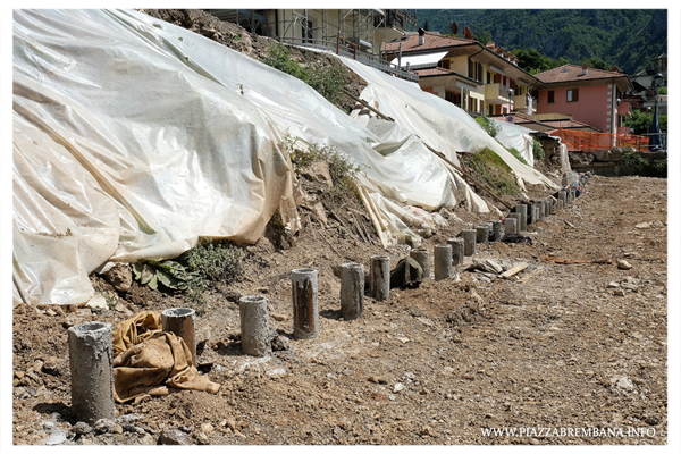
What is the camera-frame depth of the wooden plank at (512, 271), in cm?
661.5
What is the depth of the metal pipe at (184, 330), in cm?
337.5
